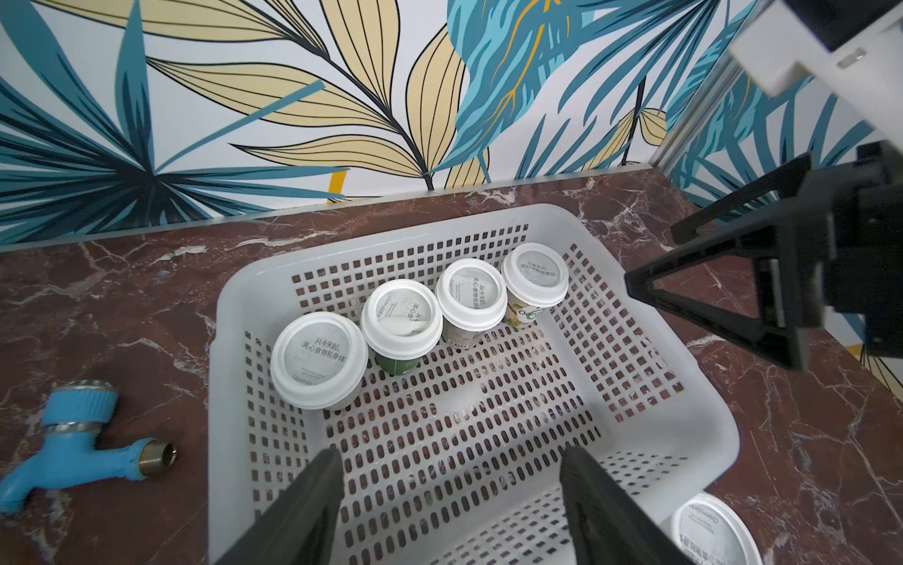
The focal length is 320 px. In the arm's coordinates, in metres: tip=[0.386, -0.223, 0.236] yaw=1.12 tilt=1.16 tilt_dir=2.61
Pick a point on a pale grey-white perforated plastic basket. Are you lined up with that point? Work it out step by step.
Pale grey-white perforated plastic basket: at (449, 438)
Going straight down, the gripper lands at: (403, 521)
Error right in the picture ~ 0.037 m
Error up in the picture ~ 0.060 m
Picture right, in the arm's axes = (cos(yaw), sin(yaw)) = (cos(1.12), sin(1.12)) = (0.436, 0.900)
Picture up, in the arm's axes = (-sin(yaw), cos(yaw)) = (-0.900, 0.436)
Move = error right * picture right + error up * picture up = 0.037 * (0.436, 0.900) + 0.060 * (-0.900, 0.436) = (-0.038, 0.059) m
Goal = tip + move = (0.386, -0.223) + (-0.038, 0.059) = (0.348, -0.164) m
Distance to move = sqrt((-0.038)**2 + 0.059**2) = 0.070 m
Lined up (within 0.02 m)? 0.070 >= 0.02, so no
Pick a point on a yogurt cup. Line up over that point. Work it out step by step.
Yogurt cup: at (318, 366)
Going straight down, the gripper lands at: (403, 521)
Error right in the picture ~ -0.079 m
Error up in the picture ~ 0.087 m
Picture right, in the arm's axes = (cos(yaw), sin(yaw)) = (cos(1.12), sin(1.12)) = (0.436, 0.900)
Picture up, in the arm's axes = (-sin(yaw), cos(yaw)) = (-0.900, 0.436)
Move = error right * picture right + error up * picture up = -0.079 * (0.436, 0.900) + 0.087 * (-0.900, 0.436) = (-0.113, -0.033) m
Goal = tip + move = (0.386, -0.223) + (-0.113, -0.033) = (0.273, -0.256) m
Distance to move = sqrt((-0.113)**2 + (-0.033)**2) = 0.118 m
Already lined up (within 0.02 m)? 0.118 >= 0.02, so no
